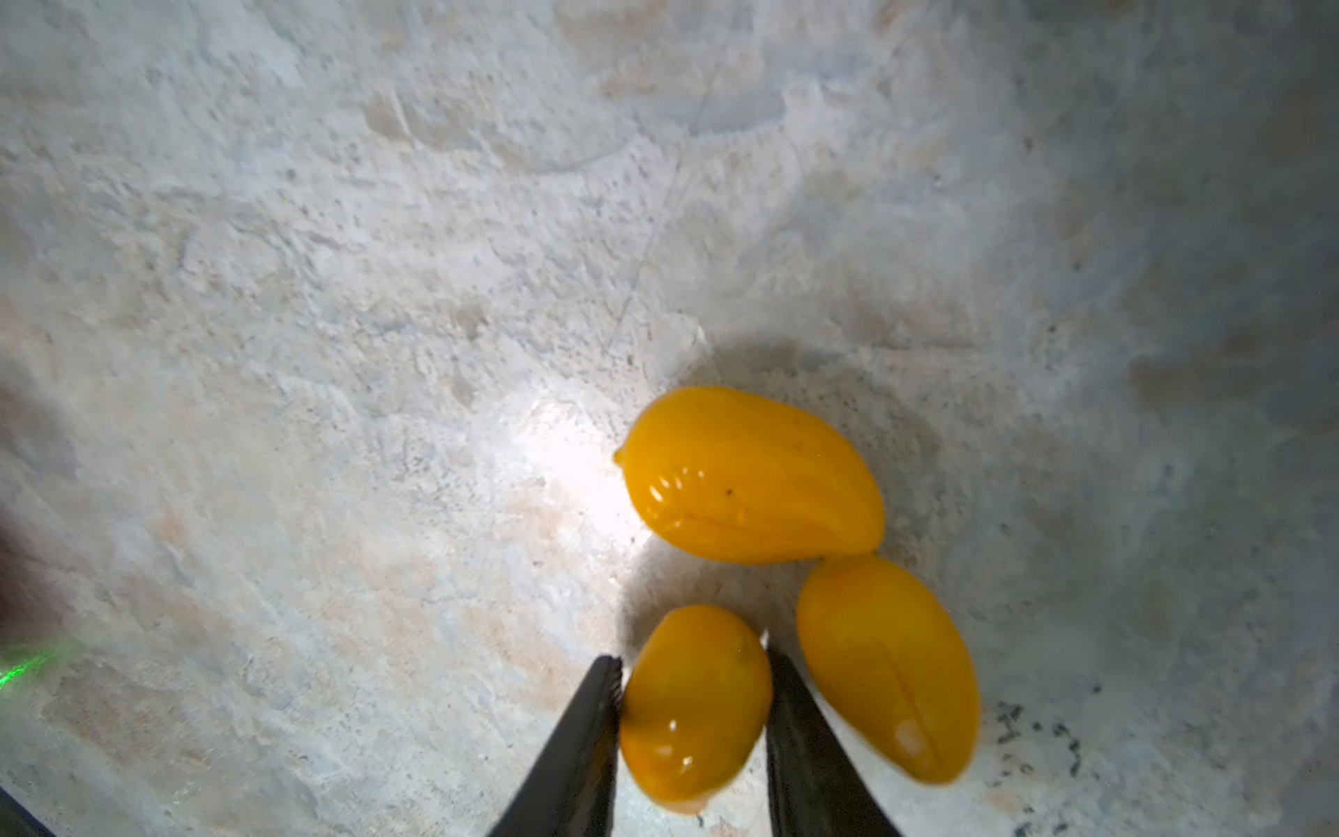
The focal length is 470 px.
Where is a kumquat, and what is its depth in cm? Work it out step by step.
Pixel: (692, 713)
Edges: (630, 676), (757, 740)
Apparent size = √((757 - 630)² + (740 - 676)²) = 142 px
Physical size ≈ 2.4 cm
Distance = focal length · physical size / apparent size = 470 · 2.4 / 142 = 7.9 cm
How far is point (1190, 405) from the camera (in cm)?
7.1
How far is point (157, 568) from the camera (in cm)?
12.3
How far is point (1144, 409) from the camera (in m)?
0.07
